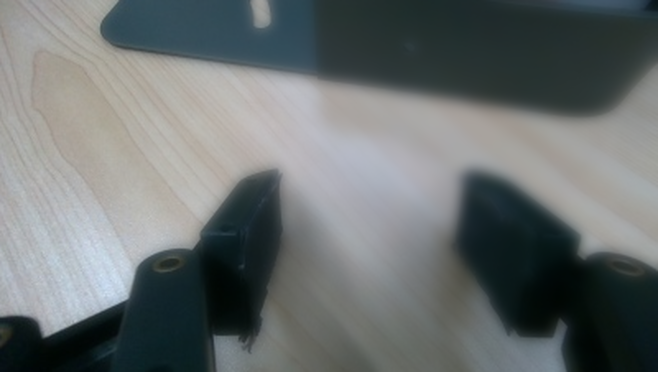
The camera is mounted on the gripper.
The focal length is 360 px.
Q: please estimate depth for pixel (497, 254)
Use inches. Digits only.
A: 2.9
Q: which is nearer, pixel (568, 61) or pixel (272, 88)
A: pixel (568, 61)
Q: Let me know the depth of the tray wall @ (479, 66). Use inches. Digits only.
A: 4.7
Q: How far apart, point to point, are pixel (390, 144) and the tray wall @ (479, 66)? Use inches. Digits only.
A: 1.6
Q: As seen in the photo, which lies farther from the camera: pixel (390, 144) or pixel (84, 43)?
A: pixel (84, 43)
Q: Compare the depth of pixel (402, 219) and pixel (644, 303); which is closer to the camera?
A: pixel (644, 303)
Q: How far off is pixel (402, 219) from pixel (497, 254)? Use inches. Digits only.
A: 1.6
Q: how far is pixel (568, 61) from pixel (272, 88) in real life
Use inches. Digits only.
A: 4.0
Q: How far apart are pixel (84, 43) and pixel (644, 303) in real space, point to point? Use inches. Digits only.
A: 7.9
